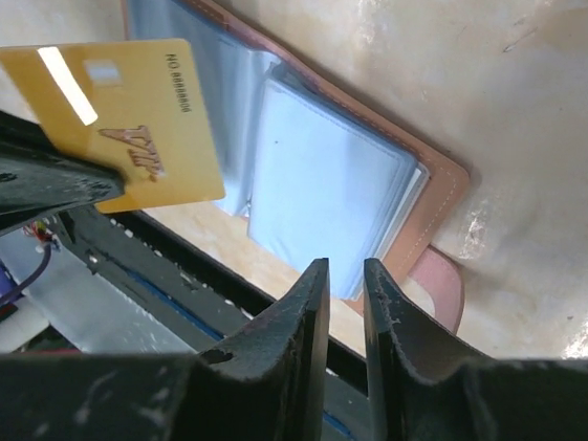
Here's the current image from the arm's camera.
- quick check: the yellow credit card near column 109, row 91 left or right of the tool tip
A: left
B: right
- A
